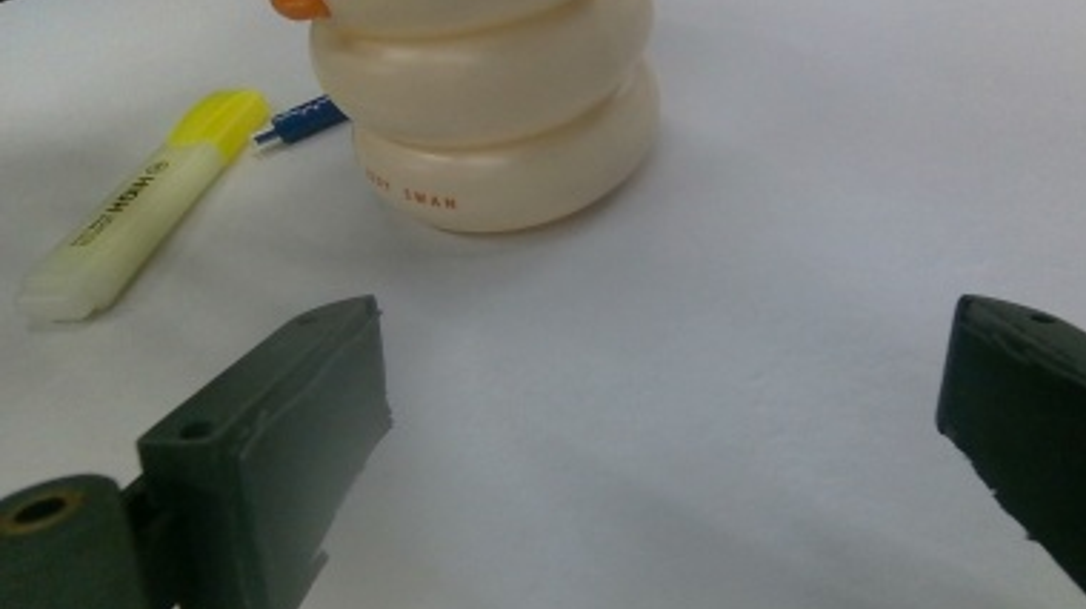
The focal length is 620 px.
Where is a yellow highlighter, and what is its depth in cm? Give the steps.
Location: (138, 207)
Opposite edges: (124, 184), (171, 230)
Apparent size = √((171 - 124)² + (230 - 184)²) = 66 px
Physical size ≈ 2.3 cm
Depth = focal length × physical size / apparent size = 620 × 2.3 / 66 = 21.6 cm
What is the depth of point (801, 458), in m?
0.13
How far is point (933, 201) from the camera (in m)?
0.18
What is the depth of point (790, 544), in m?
0.12
